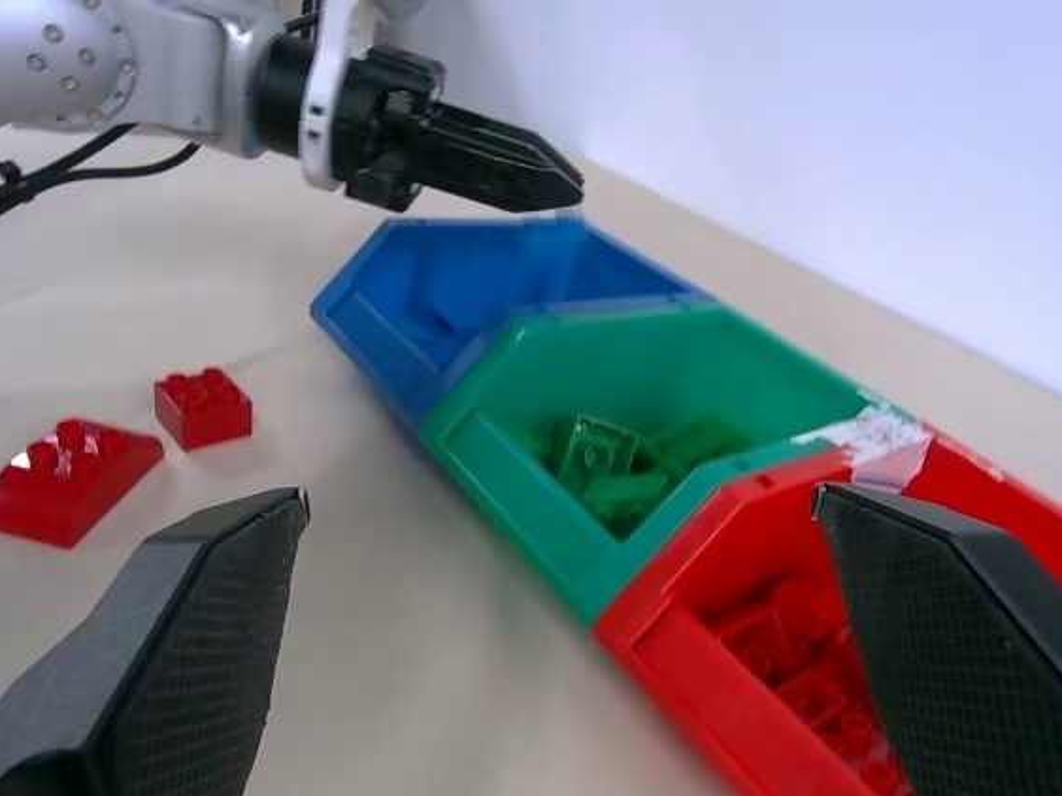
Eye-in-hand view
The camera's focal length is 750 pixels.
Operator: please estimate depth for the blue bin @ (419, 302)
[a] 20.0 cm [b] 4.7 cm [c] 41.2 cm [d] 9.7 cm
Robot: c
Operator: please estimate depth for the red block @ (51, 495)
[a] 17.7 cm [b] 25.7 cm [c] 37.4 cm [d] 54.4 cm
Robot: b
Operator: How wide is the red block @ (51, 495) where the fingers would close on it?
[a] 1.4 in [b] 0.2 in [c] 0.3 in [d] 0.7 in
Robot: a
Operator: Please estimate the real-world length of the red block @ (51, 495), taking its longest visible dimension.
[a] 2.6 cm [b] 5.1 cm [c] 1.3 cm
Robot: b
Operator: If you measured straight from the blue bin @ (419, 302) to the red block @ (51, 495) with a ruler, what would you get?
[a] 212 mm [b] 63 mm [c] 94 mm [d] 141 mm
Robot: a
